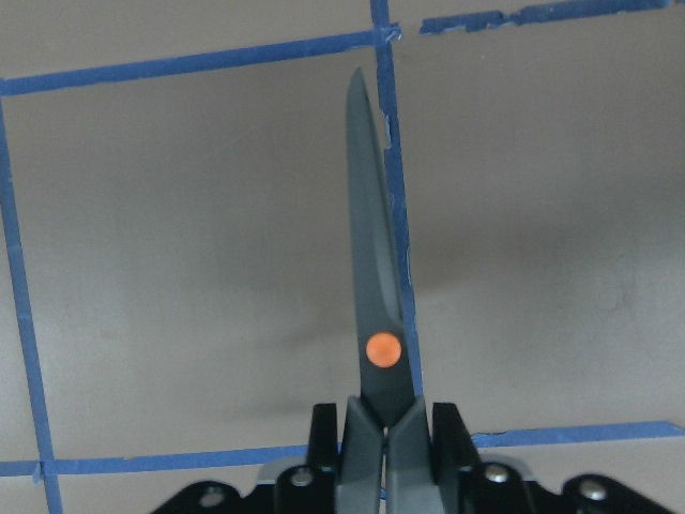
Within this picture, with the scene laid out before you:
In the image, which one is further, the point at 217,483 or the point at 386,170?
the point at 386,170

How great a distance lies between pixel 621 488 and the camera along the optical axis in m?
0.106

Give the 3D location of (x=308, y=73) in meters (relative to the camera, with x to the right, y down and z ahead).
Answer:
(-0.023, -0.109, 0.296)

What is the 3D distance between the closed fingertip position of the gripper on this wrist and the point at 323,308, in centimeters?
14.9

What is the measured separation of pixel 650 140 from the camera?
28.7 centimetres

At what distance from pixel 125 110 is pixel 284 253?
13.1 cm

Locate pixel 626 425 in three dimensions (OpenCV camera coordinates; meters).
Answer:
(0.170, 0.103, 0.300)

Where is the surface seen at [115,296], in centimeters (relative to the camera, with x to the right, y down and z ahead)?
(-14.6, 2.5, 31.2)

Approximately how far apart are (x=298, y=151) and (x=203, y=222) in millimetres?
73

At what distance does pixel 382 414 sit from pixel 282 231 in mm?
175

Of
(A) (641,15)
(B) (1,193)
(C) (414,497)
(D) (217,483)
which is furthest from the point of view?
(B) (1,193)

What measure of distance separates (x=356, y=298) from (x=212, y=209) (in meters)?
0.178

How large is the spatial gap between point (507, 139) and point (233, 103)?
165mm

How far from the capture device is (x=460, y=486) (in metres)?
0.119

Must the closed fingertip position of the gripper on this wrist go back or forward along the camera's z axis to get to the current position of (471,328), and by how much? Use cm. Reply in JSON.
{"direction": "forward", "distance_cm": 14.1}

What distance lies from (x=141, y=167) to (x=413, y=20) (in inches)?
7.31

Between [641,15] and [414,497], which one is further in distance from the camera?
[641,15]

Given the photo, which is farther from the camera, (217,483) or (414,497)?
(414,497)

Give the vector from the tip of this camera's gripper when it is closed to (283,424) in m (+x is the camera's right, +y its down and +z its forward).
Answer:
(-0.052, 0.048, 0.152)

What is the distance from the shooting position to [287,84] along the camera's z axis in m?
0.298

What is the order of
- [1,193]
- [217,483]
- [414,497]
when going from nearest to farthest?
[217,483] → [414,497] → [1,193]

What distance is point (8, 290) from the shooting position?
0.315 m

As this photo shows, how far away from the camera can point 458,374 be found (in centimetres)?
30.3

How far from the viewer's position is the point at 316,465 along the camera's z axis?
0.393 feet

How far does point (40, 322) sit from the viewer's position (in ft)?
1.035

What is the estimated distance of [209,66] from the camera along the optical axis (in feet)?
0.962

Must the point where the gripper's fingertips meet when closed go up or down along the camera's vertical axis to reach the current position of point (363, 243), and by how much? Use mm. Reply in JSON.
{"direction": "up", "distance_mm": 62}
